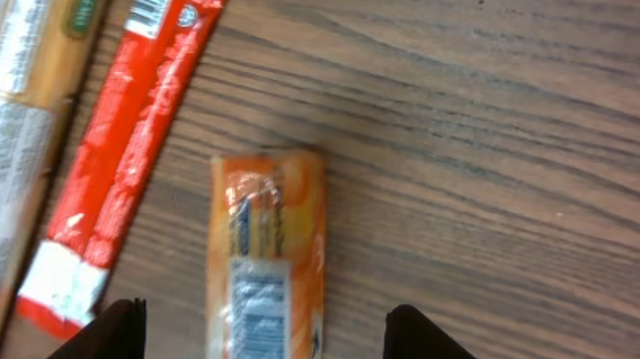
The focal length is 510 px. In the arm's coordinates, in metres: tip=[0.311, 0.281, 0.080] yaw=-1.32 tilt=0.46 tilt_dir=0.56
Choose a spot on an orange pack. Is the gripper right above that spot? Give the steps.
Orange pack: pixel (267, 199)
Spot straight below the gripper: (288, 284)
Offset right in the image ≈ -0.006 m
Offset up in the image ≈ 0.021 m
Image right, in the arm's axes = (cos(yaw), sin(yaw)) = (cos(-1.32), sin(-1.32)) = (0.248, -0.969)
Image up, in the arm's axes = (-sin(yaw), cos(yaw)) = (0.969, 0.248)
Move = offset right × image right + offset up × image up = -0.006 × (0.248, -0.969) + 0.021 × (0.969, 0.248) = (0.019, 0.011) m
Goal = tip + move = (0.311, 0.281) + (0.019, 0.011) = (0.330, 0.292) m
Length of the move = √(0.019² + 0.011²) = 0.022 m
Lined up (within 0.02 m)? 0.022 ≥ 0.02, so no
